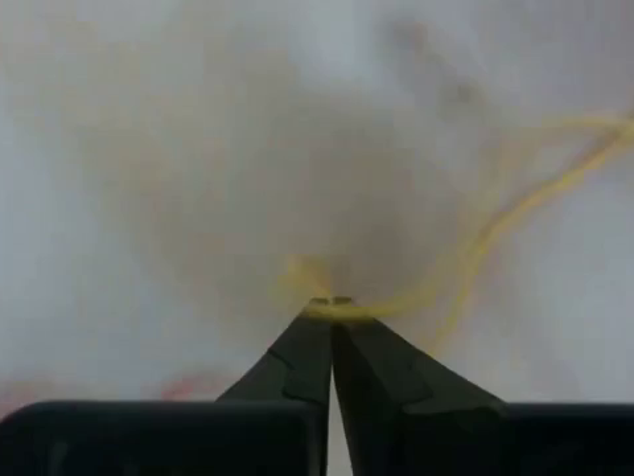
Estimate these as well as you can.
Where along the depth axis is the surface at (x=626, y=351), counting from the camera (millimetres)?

125 mm

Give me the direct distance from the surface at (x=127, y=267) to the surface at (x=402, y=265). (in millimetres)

77 mm

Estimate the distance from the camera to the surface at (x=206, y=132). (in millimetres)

112 mm

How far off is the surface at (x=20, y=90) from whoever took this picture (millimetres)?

109 mm

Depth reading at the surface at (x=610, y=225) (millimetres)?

117 mm

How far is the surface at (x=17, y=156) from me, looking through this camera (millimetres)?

112 mm

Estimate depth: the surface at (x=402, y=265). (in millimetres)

119 mm

